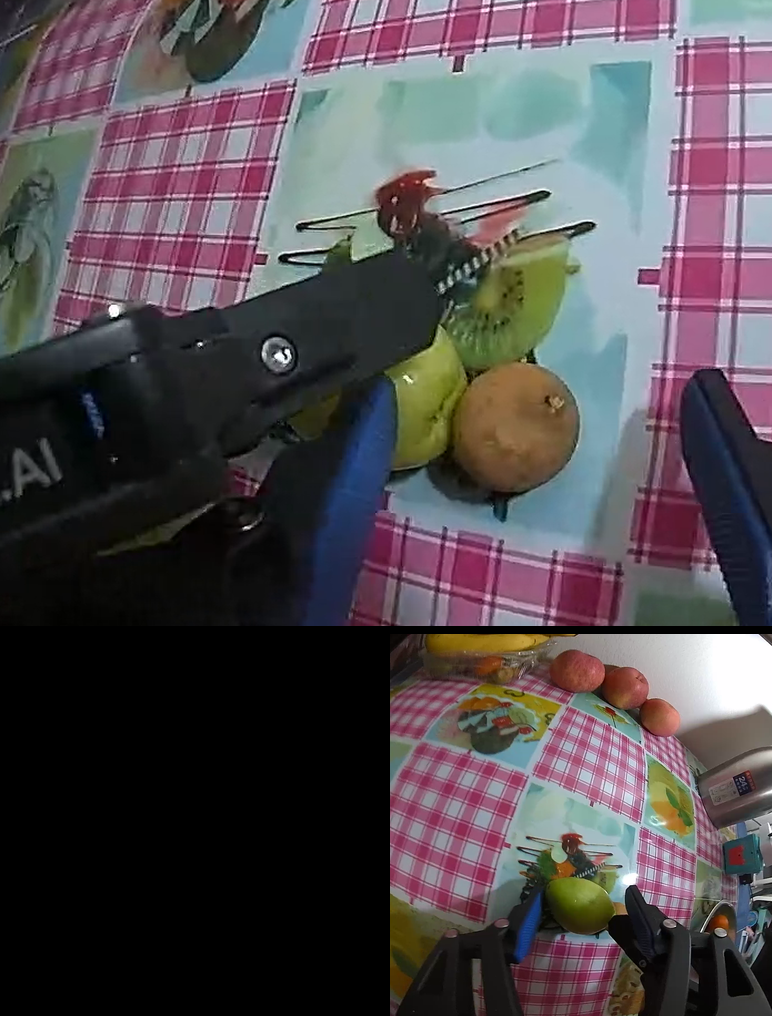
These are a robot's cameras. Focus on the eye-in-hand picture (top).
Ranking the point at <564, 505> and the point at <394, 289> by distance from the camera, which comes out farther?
the point at <564, 505>
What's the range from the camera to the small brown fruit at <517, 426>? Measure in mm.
around 130 mm
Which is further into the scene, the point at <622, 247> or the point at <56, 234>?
the point at <56, 234>
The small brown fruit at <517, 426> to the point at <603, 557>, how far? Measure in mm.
around 36 mm
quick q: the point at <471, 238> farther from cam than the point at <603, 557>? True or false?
true
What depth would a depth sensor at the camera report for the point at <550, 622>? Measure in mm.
around 137 mm
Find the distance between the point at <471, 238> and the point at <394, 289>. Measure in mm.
around 55 mm
